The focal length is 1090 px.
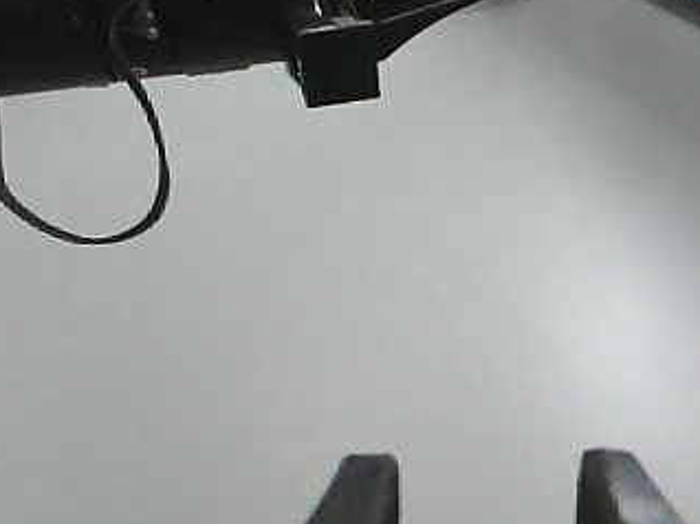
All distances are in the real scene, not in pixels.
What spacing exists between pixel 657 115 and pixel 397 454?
1.365 m

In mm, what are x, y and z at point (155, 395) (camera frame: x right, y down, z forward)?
(-306, 211, 1785)

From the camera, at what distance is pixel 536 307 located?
1936 millimetres

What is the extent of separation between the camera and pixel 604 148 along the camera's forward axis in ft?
8.145

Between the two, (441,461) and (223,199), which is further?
(223,199)

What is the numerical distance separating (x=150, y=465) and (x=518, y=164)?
1.161 m

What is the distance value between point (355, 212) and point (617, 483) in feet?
7.111

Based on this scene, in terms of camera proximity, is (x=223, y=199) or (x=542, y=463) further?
(x=223, y=199)

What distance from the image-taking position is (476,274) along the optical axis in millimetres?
2041

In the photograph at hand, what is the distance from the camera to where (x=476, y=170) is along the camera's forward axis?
241.5 cm

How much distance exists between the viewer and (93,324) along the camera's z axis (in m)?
1.972

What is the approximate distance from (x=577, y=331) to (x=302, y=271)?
0.540 meters

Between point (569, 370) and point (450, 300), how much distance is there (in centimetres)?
29.4

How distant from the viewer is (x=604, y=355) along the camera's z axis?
1.802 m

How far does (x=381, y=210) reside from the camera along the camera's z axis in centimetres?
227.8

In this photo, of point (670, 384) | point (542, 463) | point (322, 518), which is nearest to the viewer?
point (322, 518)

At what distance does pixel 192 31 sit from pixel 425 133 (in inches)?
90.50

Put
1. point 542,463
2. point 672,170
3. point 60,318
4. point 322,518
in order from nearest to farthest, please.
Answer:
1. point 322,518
2. point 542,463
3. point 60,318
4. point 672,170

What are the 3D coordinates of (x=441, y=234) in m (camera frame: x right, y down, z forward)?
(0.182, -0.056, 2.176)

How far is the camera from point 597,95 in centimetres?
274.3

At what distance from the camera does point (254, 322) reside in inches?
76.67

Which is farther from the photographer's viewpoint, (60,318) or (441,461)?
(60,318)

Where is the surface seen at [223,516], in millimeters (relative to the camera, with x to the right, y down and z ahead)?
(-172, 350, 1535)
